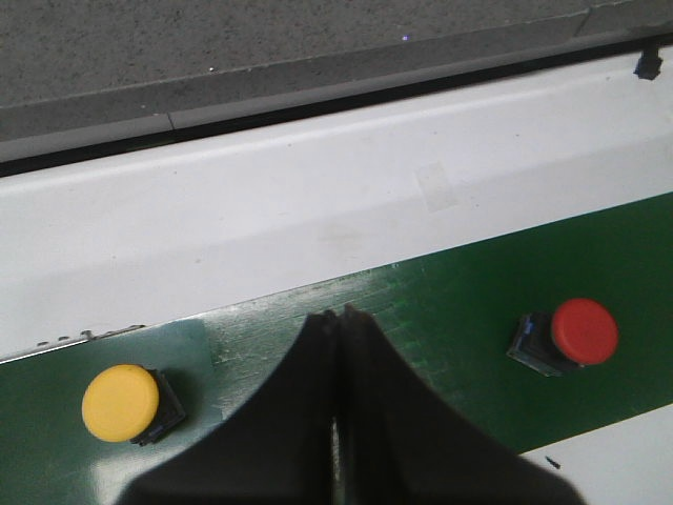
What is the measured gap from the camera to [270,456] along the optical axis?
0.065 m

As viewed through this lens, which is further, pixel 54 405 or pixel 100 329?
pixel 100 329

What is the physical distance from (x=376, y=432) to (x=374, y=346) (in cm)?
2.8

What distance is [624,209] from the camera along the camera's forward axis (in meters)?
0.403

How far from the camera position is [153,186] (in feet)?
1.506

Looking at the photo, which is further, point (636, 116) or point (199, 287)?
point (636, 116)

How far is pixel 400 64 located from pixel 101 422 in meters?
0.344

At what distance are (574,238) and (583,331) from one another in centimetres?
11.6

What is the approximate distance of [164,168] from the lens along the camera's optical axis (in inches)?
18.36

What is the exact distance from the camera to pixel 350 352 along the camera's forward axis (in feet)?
0.327

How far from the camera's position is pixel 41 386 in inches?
13.00

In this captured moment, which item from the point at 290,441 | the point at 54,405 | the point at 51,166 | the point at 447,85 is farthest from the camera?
the point at 447,85

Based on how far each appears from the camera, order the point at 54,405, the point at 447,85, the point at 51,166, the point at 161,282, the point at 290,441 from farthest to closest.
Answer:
the point at 447,85 → the point at 51,166 → the point at 161,282 → the point at 54,405 → the point at 290,441

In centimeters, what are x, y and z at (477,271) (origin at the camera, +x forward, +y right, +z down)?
(37.9, 10.3, 3.1)

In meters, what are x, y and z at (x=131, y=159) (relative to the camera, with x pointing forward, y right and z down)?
(0.467, -0.185, -0.063)

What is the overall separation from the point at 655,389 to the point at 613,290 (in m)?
0.071

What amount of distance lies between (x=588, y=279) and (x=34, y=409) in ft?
1.270

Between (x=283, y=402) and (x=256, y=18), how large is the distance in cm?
39.0

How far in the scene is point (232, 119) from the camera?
0.485 meters

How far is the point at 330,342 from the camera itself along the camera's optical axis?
0.344ft

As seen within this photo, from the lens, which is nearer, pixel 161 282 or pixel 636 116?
pixel 161 282

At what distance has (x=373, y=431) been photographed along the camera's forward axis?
0.248ft

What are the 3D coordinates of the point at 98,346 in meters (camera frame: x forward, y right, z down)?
(0.340, -0.156, 0.077)
